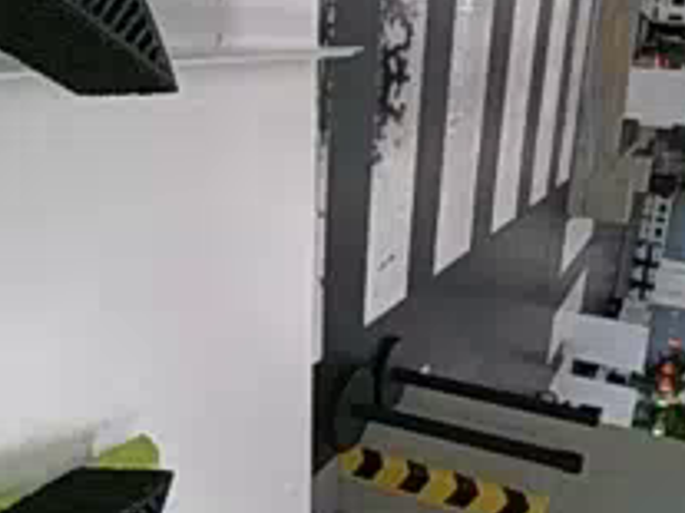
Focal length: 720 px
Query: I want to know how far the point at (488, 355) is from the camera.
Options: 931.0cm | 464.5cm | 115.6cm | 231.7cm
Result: 464.5cm
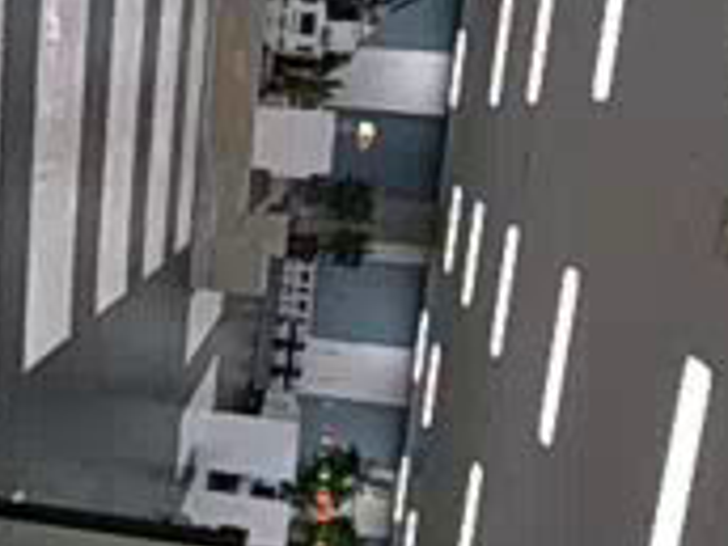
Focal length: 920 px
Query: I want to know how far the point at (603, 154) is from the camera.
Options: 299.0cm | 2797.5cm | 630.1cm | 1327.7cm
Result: 630.1cm
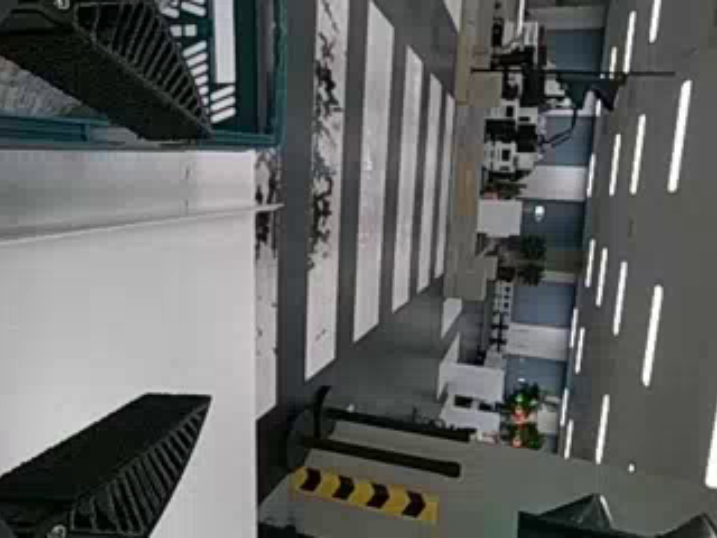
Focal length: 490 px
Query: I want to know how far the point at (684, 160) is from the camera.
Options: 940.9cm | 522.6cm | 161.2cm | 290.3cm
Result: 522.6cm
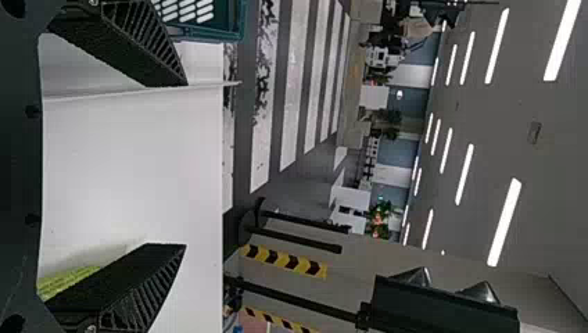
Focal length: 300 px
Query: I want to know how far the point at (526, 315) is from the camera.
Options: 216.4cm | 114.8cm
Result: 216.4cm
